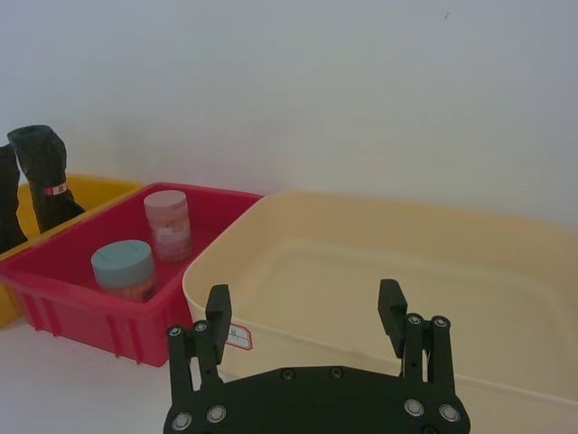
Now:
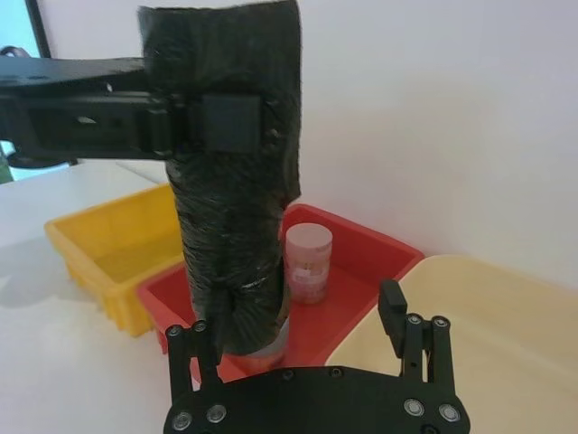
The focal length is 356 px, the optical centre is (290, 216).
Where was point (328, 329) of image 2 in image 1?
hidden
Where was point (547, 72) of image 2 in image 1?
[308, 40]
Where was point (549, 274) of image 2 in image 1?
[350, 188]
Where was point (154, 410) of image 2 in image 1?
[38, 373]
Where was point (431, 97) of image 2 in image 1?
[240, 69]
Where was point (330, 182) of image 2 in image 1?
[179, 157]
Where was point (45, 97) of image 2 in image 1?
moved
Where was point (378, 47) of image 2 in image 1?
[191, 34]
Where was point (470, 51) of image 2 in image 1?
[258, 30]
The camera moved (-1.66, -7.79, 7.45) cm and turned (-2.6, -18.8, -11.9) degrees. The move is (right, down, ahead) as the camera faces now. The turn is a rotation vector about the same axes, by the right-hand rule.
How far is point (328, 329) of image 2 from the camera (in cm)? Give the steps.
Match in image 1: hidden, so can't triangulate
Depth ≈ 36.6 cm
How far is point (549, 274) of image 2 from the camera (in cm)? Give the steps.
Match in image 1: (350, 188)
Lens distortion: small
With the camera's turn undone = (350, 188) rotated by (2.6, 18.8, 11.9) degrees = (489, 195)
Shift in y = 195 - 274 = -79 px
Pixels from centre = 195 - 216 = -21 px
Depth = (focal length × move down - pixels from centre × move ahead) / shift = (356 × (-7.79) - (-21) × 7.45) / (-79) = (-2773.24 - (-156.45)) / (-79) = -2616.79 / (-79) = 33.1 cm
